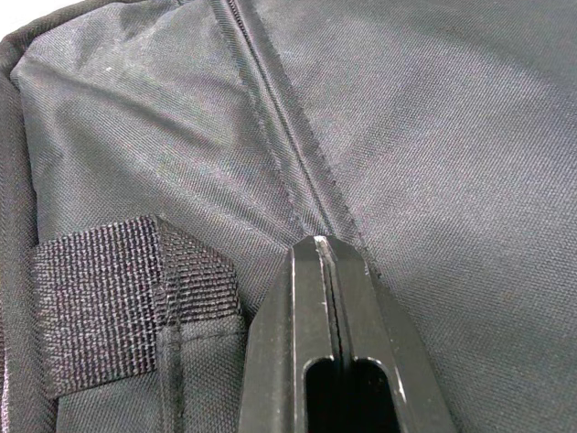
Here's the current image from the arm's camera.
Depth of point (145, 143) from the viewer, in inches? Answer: 4.7
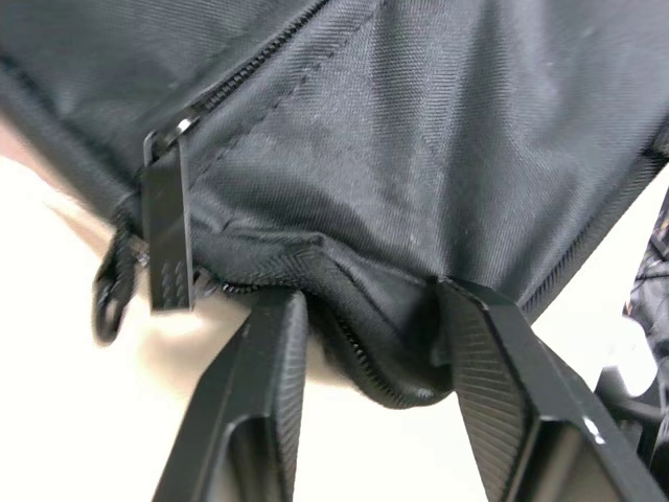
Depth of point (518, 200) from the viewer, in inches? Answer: 4.1
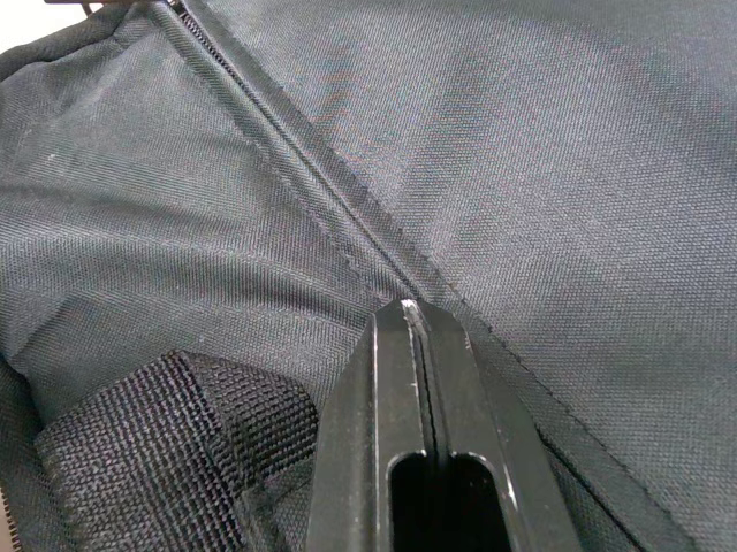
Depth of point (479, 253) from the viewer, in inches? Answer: 3.9
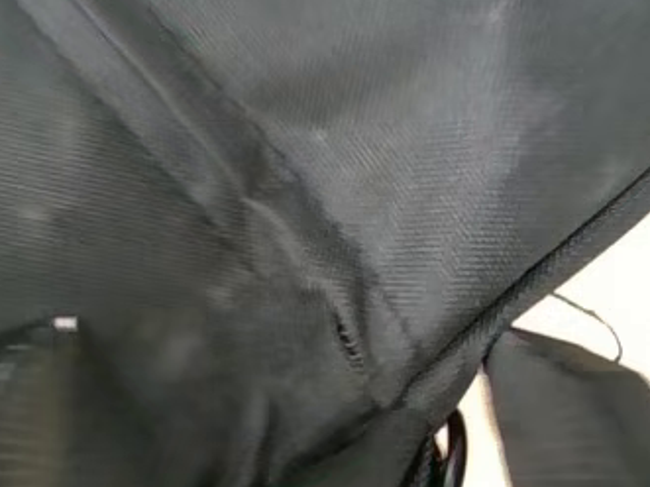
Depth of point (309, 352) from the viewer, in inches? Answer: 4.1
